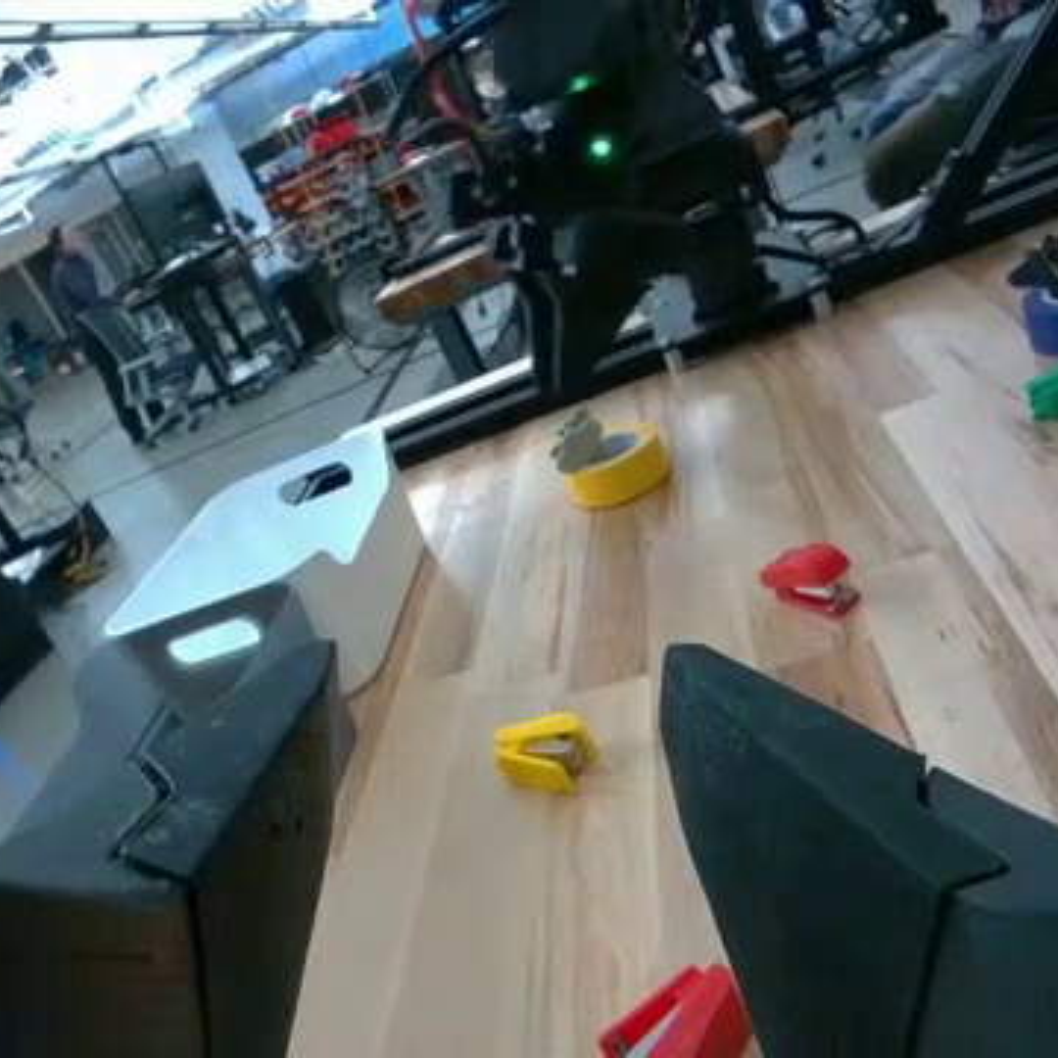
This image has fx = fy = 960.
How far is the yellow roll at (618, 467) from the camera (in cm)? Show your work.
Physical size ≈ 6.1 cm
Edge pixels: (570, 492), (662, 446)
Size in pixels = √((662 - 570)² + (492 - 446)²) = 103 px
Distance from the camera = focal length × physical size / size in pixels = 960 × 6.1 / 103 = 56.9 cm
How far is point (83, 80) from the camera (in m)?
4.86
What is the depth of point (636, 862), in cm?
32.8
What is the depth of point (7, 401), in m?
4.85
